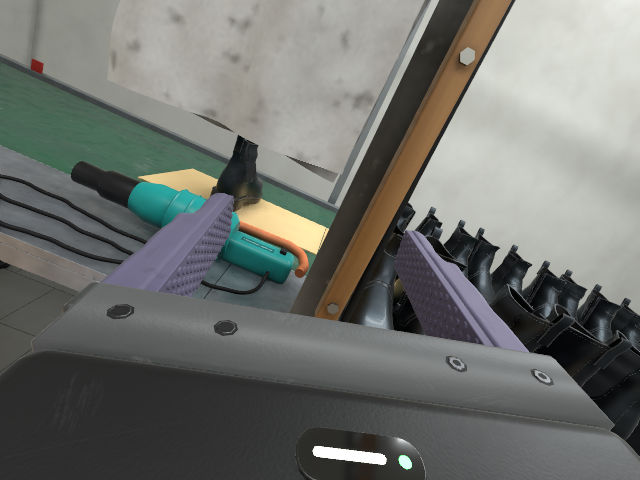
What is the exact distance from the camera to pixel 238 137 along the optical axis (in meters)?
0.72

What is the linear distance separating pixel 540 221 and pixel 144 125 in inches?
73.83

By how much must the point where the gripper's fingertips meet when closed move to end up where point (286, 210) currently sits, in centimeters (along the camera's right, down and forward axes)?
(-10.2, -8.6, 81.7)

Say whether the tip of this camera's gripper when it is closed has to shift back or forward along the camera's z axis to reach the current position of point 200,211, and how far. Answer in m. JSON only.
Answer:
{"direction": "back", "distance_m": 0.040}

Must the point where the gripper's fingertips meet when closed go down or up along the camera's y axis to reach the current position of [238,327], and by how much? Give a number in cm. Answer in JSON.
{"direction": "down", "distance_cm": 2.3}

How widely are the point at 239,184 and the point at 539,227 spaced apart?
5.310 feet

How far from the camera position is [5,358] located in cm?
110.3

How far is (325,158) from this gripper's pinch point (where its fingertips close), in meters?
0.07

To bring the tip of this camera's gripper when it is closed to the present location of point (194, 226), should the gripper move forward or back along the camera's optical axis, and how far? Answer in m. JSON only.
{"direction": "back", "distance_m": 0.056}

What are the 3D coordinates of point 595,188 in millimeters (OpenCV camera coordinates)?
(1364, -255, 1612)

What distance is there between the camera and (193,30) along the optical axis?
0.21 m

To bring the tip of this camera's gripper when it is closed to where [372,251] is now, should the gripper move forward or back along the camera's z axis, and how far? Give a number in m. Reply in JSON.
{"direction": "forward", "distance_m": 0.066}

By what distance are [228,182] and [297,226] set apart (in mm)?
236

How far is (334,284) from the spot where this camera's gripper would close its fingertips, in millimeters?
88

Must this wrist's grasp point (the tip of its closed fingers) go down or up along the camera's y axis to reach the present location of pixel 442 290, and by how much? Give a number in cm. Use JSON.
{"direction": "down", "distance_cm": 2.5}

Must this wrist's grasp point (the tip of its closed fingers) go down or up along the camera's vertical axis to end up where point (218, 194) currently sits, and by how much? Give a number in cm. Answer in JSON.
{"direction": "up", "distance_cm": 1.9}

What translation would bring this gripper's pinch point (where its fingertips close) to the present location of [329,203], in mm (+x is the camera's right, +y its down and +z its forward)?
(39, -139, 1092)

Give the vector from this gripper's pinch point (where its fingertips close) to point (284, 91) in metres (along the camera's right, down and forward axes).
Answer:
(-0.022, -0.093, 0.027)

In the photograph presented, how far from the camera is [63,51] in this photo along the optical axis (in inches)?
60.59

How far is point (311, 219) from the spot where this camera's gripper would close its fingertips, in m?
0.86
